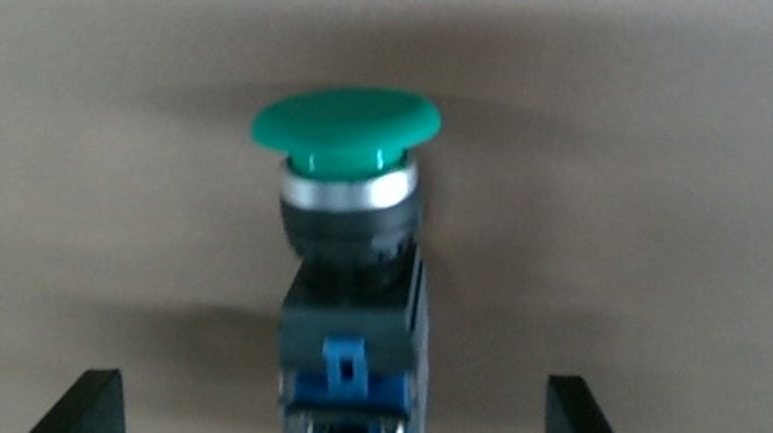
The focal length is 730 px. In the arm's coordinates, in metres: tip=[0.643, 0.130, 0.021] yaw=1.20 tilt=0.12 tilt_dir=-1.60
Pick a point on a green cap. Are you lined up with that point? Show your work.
Green cap: at (340, 134)
Going straight down, the gripper lands at: (341, 394)
Gap right in the image ≈ 0.004 m
Gap up in the image ≈ 0.063 m
Image right, in the arm's axes = (cos(yaw), sin(yaw)) = (cos(1.20), sin(1.20)) = (0.362, 0.932)
Image up, in the arm's axes = (-sin(yaw), cos(yaw)) = (-0.932, 0.362)
Move = gap right × image right + gap up × image up = 0.004 × (0.362, 0.932) + 0.063 × (-0.932, 0.362) = (-0.057, 0.027) m
Goal = tip + move = (0.643, 0.130) + (-0.057, 0.027) = (0.586, 0.157) m
Length of the move = √((-0.057)² + 0.027²) = 0.063 m
Lined up (within 0.02 m)? 0.063 ≥ 0.02, so no
